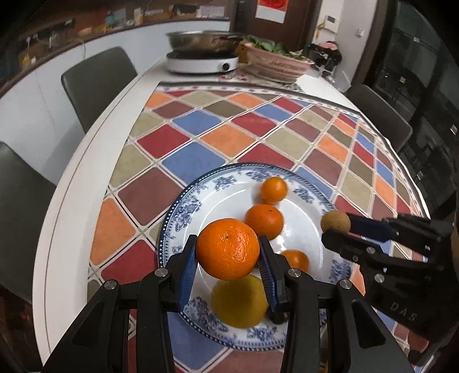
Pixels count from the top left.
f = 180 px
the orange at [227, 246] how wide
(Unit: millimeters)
approx. 36 millimeters

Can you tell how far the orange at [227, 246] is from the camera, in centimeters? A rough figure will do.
approx. 9 centimeters

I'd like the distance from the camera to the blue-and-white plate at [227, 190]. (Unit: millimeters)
approx. 209 millimeters

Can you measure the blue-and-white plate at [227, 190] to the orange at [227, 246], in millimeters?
approx. 123 millimeters

